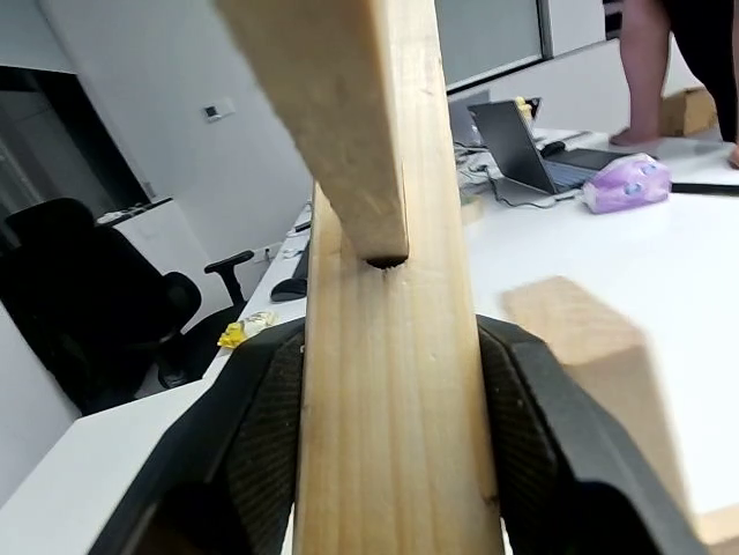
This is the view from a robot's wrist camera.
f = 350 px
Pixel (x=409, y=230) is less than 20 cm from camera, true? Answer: yep
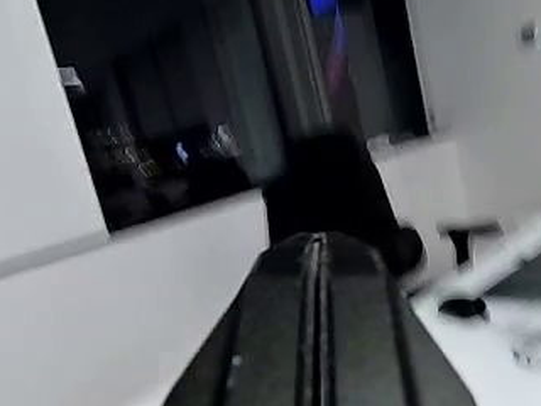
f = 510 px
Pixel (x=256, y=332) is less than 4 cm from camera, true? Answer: nope
